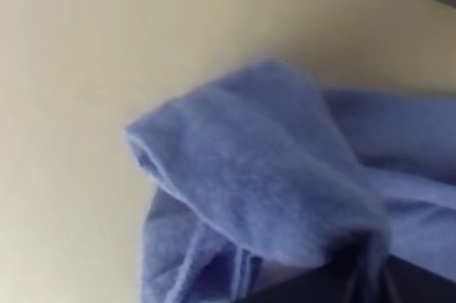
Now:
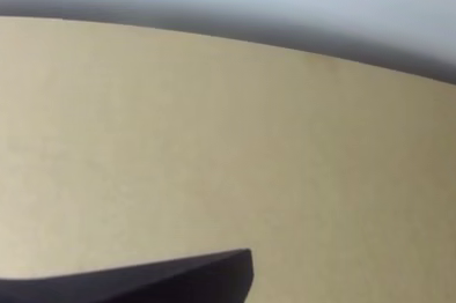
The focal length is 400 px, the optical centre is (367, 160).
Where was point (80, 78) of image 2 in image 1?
[173, 6]
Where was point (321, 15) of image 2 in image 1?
out of view
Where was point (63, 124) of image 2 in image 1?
[152, 68]
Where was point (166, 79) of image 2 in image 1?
[280, 15]
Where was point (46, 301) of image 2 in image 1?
on the gripper
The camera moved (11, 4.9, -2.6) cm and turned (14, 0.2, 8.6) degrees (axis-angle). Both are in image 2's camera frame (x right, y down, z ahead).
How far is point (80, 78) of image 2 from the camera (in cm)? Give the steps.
Same point in image 1: (173, 6)
Lens distortion: too large to triangulate
Depth by eye ≈ 28.5 cm
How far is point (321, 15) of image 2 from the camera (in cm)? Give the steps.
Same point in image 1: out of view, so can't triangulate
Depth by eye ≈ 55.0 cm
